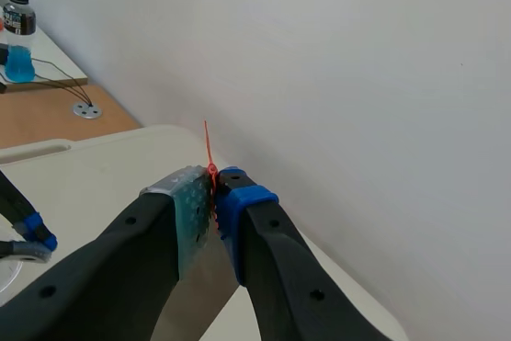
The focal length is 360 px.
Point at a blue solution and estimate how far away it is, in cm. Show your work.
Pixel: (18, 63)
Endpoints: (19, 46), (19, 82)
Span in the image = 82 - 46 = 36 px
True span ~ 9.1 cm
Distance = focal length * true span / span in the image = 360 * 9.1 / 36 = 91.0 cm
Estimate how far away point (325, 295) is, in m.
0.066
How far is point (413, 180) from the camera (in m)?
0.586
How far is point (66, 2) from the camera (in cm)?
105.7
